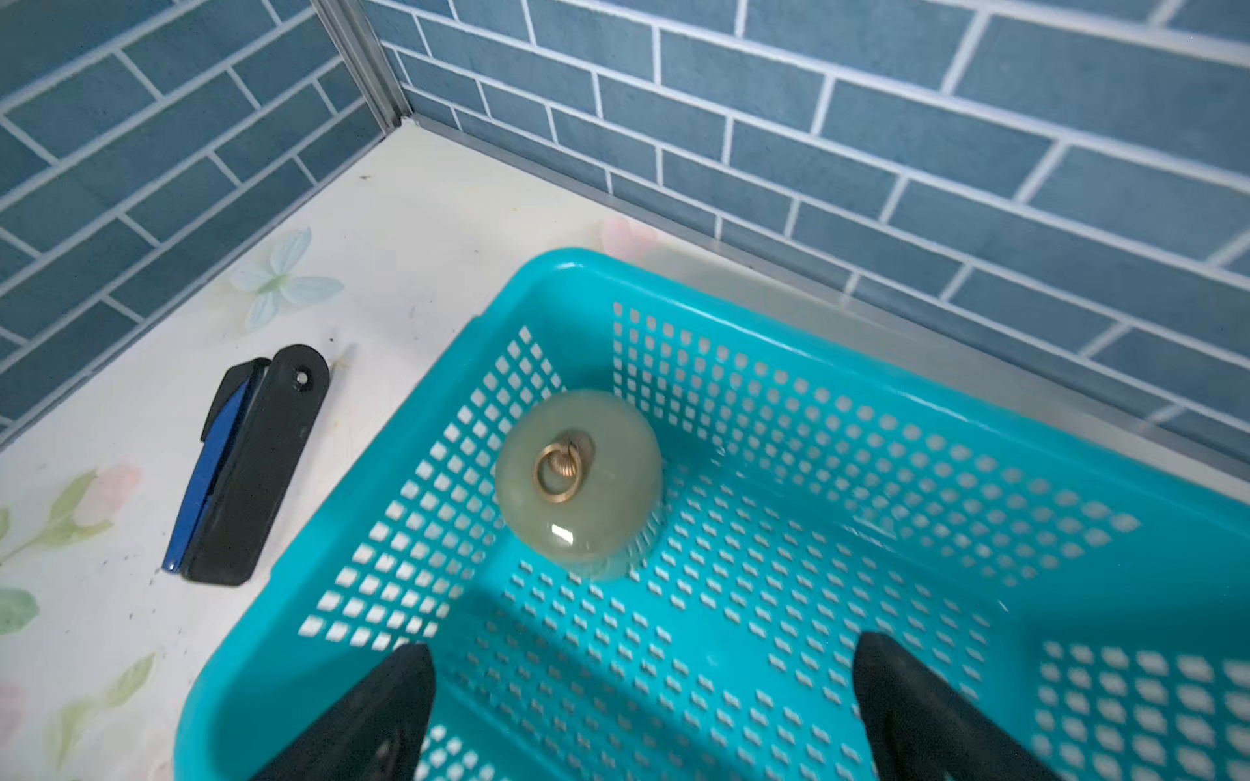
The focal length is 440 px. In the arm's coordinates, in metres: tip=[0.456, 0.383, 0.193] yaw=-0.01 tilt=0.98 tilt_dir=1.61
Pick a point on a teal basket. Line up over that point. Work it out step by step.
Teal basket: at (870, 502)
Going straight down, the gripper lands at: (659, 664)
Gap right in the picture ≈ 0.123 m
Gap up in the picture ≈ 0.078 m
Picture right, in the arm's axes = (cos(yaw), sin(yaw)) = (cos(-0.01), sin(-0.01)) = (1.000, -0.010)
Picture up, in the arm's axes = (-sin(yaw), cos(yaw)) = (0.010, 1.000)
Move = gap right × picture right + gap up × picture up = 0.123 × (1.000, -0.010) + 0.078 × (0.010, 1.000) = (0.124, 0.077) m
Target = tip + move = (0.456, 0.383) + (0.124, 0.077) = (0.580, 0.460) m
Length of the move = √(0.124² + 0.077²) = 0.146 m
Lined up before the move (within 0.02 m)? 0.146 ≥ 0.02, so no
